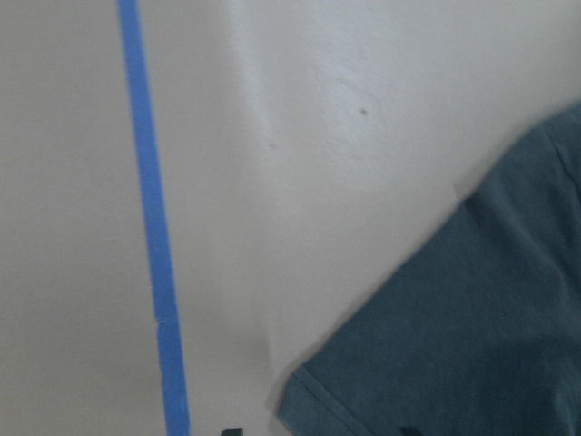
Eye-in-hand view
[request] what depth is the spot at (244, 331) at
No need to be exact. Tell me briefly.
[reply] The depth of the spot at (244, 331) is 197 millimeters.
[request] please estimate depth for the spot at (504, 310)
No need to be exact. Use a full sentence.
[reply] From where the picture was taken, the spot at (504, 310) is about 236 millimeters away.
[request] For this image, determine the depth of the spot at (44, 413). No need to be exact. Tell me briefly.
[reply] The depth of the spot at (44, 413) is 169 millimeters.
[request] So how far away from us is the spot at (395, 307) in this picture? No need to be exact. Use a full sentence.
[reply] As far as I can tell, the spot at (395, 307) is 220 millimeters from the camera.
